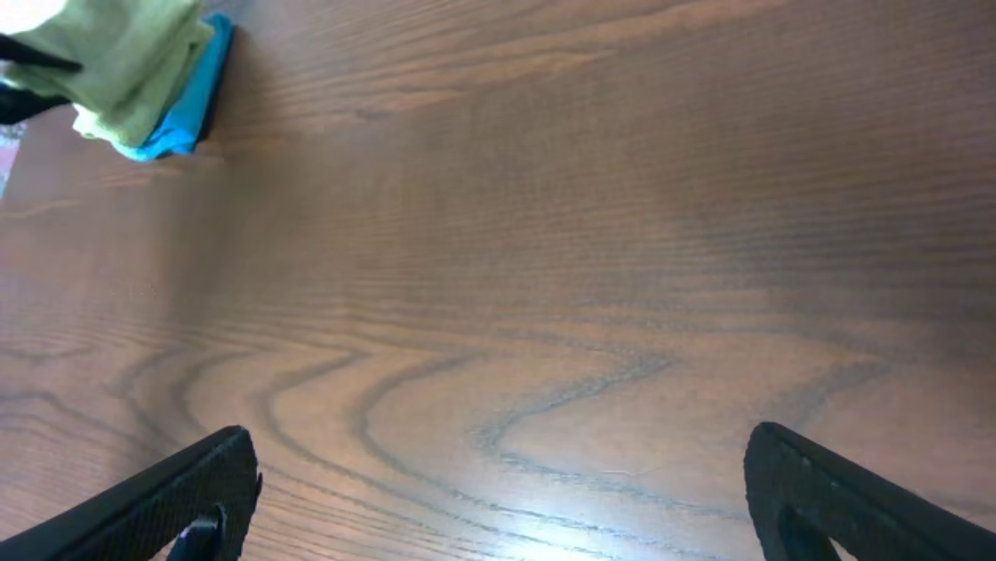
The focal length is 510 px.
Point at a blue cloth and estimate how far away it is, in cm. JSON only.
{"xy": [175, 137], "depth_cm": 50.1}
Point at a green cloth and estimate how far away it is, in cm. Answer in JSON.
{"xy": [136, 39], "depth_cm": 46.9}
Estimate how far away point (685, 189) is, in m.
0.257
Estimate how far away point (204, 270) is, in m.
0.449
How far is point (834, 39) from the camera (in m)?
0.239
